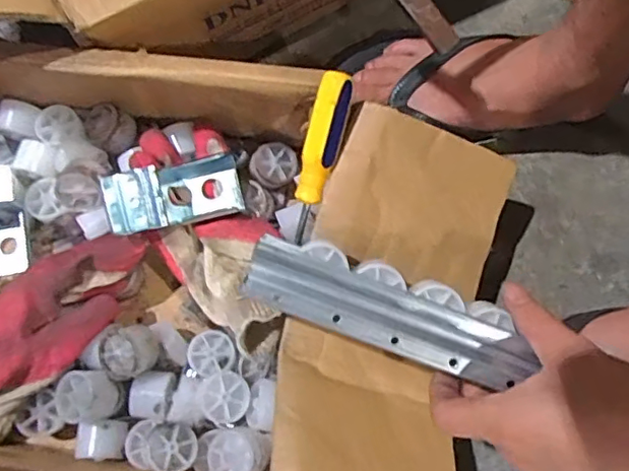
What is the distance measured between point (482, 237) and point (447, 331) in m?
0.108

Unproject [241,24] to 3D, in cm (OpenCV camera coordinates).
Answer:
(-5.8, -16.7, 46.8)

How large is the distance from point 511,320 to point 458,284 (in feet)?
0.278

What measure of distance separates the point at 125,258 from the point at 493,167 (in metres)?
0.270

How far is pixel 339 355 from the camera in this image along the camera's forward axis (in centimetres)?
38.8

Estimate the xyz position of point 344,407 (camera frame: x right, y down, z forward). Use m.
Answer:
(0.020, 0.110, 0.377)

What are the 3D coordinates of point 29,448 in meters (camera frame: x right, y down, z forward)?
(-0.213, 0.159, 0.446)

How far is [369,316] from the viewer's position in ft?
1.119

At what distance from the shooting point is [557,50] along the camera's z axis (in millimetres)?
404

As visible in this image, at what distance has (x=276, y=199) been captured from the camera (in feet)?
1.614

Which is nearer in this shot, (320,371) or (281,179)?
(320,371)

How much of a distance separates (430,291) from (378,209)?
0.252 feet

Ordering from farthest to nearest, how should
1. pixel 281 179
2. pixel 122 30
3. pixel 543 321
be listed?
pixel 281 179
pixel 122 30
pixel 543 321

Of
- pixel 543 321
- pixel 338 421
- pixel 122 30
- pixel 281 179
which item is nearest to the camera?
pixel 543 321

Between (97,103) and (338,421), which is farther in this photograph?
(97,103)

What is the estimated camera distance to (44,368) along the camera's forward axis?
42.1 centimetres

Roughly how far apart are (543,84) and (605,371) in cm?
22.3

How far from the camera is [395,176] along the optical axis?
39.7cm

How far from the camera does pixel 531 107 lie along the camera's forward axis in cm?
44.5

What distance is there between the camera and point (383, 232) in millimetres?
402

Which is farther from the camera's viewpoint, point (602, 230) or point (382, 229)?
point (602, 230)

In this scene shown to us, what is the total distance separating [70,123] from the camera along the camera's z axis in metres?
0.494

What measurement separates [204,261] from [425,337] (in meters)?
0.189
